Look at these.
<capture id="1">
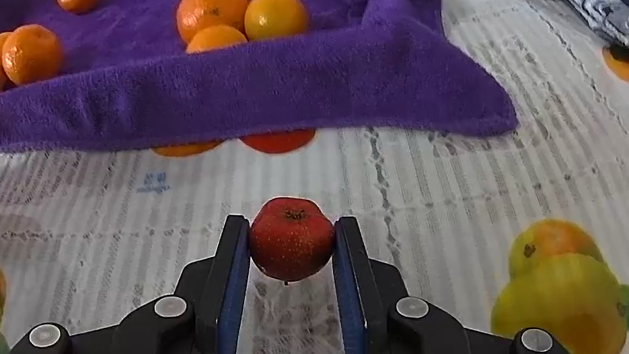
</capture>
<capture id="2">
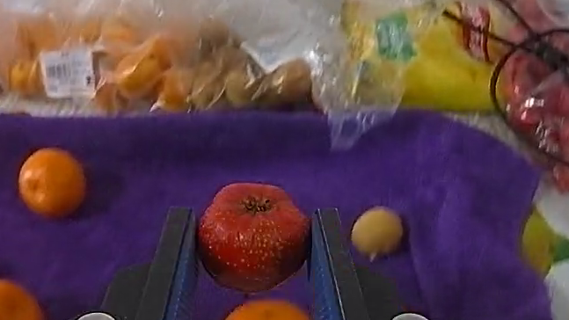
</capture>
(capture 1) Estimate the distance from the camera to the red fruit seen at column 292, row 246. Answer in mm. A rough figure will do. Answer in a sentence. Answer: The camera is separated from the red fruit seen at column 292, row 246 by 103 millimetres.
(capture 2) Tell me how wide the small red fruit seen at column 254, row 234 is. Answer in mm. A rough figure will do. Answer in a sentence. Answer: The real width of the small red fruit seen at column 254, row 234 is roughly 24 millimetres.
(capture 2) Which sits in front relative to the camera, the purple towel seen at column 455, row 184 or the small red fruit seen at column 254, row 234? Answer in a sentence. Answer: Of the two, the purple towel seen at column 455, row 184 and the small red fruit seen at column 254, row 234, the one nearest the camera is the small red fruit.
